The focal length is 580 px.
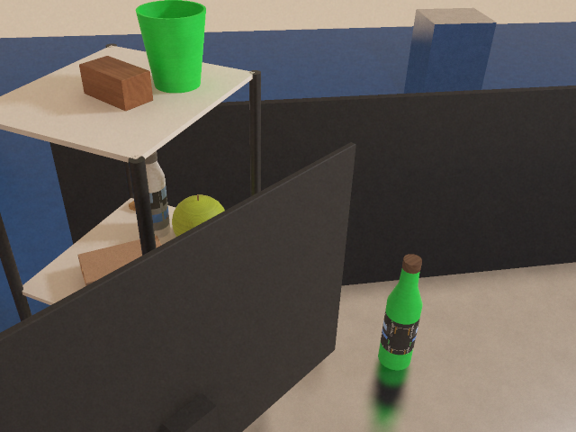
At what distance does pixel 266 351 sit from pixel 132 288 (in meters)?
0.274

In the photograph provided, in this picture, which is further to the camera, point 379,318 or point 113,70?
point 379,318

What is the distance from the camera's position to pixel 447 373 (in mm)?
1046

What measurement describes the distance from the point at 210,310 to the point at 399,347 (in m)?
0.511

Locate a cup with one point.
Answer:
(174,42)

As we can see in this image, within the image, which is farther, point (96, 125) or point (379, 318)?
point (379, 318)

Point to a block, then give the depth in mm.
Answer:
[116, 83], 659 mm

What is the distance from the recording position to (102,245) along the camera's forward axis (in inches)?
35.11

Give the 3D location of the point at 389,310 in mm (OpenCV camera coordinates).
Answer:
(172, 162, 991)

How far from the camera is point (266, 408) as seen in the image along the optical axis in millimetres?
800

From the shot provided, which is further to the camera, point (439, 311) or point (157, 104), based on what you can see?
point (439, 311)

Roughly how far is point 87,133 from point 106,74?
8.5 cm

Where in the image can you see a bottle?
(401,317)

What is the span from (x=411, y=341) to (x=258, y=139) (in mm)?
455

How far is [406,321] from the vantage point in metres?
0.981

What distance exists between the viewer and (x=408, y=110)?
1.373 m

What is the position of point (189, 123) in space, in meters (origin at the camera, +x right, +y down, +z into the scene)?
(-0.112, -0.104, 0.659)

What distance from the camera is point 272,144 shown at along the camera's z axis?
1361mm

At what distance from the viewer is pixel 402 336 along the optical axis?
39.38 inches

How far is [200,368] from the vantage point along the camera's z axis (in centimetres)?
63.7
